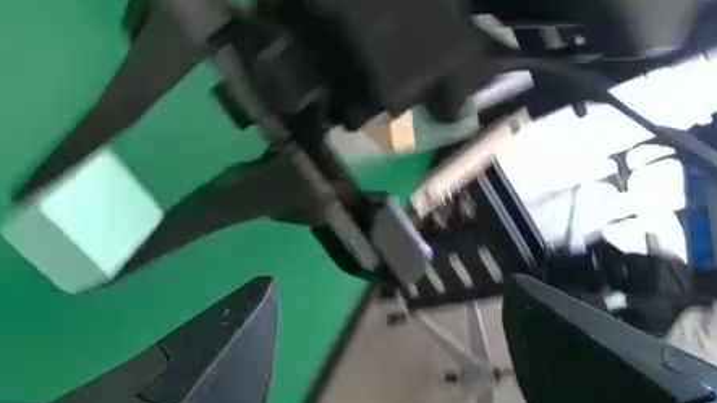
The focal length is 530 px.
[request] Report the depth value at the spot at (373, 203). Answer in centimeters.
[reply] 19.8
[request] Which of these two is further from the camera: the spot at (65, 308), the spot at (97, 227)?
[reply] spot at (65, 308)
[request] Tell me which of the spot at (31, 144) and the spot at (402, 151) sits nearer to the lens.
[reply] spot at (31, 144)
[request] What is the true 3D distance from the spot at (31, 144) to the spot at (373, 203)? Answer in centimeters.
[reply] 19.5
